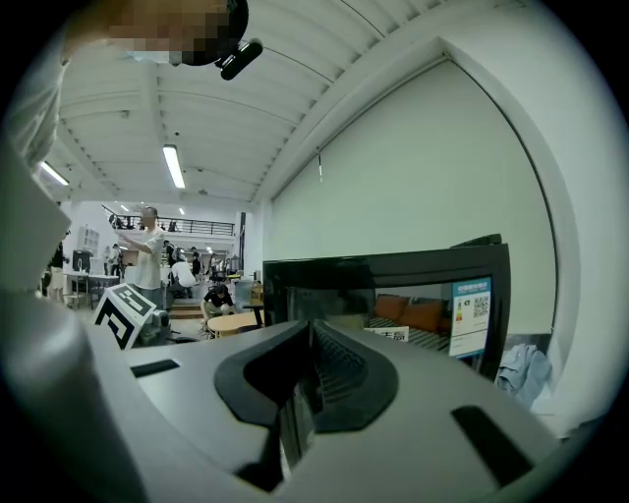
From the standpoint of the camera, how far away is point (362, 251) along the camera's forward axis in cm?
120.9

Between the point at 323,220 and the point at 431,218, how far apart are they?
107.5 cm

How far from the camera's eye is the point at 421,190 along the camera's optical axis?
0.81m

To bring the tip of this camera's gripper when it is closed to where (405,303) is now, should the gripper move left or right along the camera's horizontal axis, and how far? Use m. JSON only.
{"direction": "right", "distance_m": 0.120}

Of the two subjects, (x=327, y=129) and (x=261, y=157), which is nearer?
(x=327, y=129)

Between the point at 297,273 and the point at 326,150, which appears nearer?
the point at 297,273

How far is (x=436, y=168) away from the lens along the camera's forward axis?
2.312ft

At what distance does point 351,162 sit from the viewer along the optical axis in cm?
130.4

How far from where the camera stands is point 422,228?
0.81m

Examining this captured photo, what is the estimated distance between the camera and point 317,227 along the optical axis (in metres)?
1.72

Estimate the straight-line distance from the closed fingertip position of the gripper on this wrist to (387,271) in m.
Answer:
0.12

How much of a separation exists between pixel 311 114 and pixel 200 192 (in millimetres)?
2523

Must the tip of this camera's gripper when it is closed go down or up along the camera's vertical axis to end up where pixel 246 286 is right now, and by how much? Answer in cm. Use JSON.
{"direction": "down", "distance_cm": 65.2}

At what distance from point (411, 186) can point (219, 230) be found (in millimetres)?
5667

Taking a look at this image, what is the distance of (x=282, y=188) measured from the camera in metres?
2.66

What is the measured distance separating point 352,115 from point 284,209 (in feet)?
5.72

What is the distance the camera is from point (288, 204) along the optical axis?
2409mm

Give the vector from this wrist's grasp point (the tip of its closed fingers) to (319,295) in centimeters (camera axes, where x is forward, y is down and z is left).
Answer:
(9.1, 1.0, -1.5)

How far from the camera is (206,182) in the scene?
261.7cm

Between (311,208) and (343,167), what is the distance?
2.152ft

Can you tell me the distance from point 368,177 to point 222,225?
527.5 cm

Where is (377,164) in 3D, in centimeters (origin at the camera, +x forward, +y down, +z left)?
(107.1, -70.2, -52.9)

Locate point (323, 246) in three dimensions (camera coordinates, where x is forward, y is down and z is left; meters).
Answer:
(1.619, -0.037, -0.110)

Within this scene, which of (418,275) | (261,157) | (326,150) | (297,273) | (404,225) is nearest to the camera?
(418,275)

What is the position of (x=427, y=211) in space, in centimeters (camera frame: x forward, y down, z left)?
(78.5, -23.7, -71.1)

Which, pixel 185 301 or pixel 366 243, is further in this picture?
pixel 185 301

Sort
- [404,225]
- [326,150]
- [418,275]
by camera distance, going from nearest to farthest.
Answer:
[418,275], [404,225], [326,150]
